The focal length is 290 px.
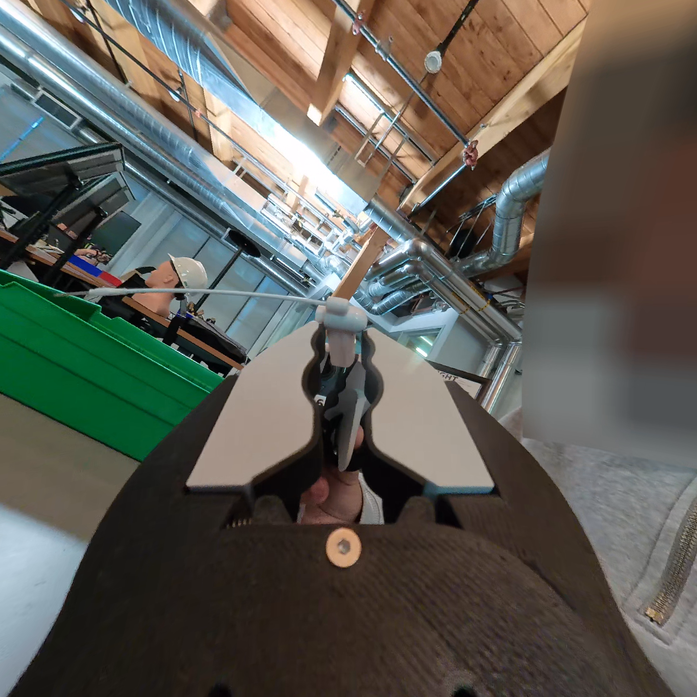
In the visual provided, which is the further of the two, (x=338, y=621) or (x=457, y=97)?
(x=457, y=97)

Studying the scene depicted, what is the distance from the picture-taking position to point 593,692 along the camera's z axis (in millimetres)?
36

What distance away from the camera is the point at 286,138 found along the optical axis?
2504 mm

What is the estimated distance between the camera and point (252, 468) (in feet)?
0.219

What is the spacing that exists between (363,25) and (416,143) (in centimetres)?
115.7

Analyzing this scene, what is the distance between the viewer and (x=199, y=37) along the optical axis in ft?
7.119

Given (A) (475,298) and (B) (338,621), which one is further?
(A) (475,298)

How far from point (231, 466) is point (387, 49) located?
254.8 centimetres

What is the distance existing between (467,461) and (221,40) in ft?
10.950

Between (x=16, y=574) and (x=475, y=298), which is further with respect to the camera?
(x=475, y=298)

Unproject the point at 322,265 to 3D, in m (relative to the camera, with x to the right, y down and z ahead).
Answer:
(-0.416, -1.342, 4.752)

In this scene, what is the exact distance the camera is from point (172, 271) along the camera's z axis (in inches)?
64.63

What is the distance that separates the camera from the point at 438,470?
67 mm

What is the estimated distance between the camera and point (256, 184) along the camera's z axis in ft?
15.643

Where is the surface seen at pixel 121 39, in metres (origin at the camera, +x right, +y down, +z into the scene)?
(-2.678, -3.645, 3.448)

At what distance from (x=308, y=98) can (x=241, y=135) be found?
4.877 ft

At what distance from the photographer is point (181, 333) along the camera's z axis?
1.592m
